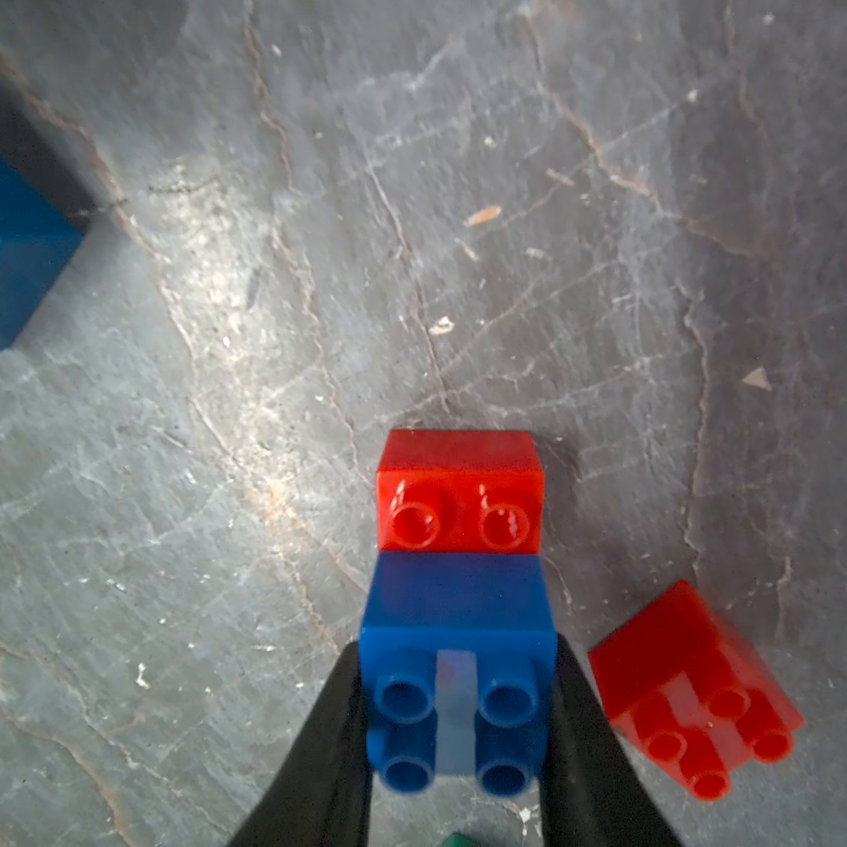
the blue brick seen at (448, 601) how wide It measures about 31 mm.
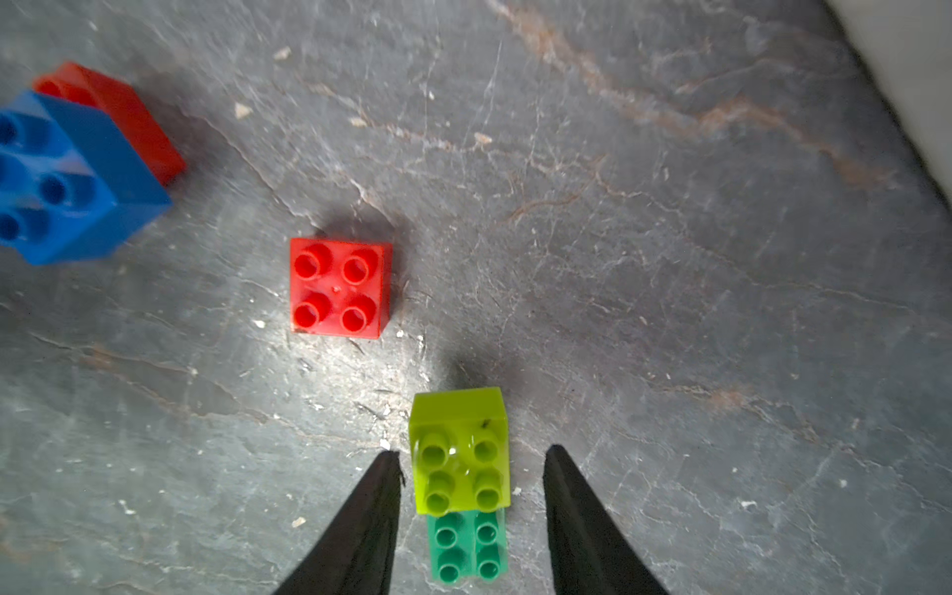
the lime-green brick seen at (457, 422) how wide It measures about 32 mm.
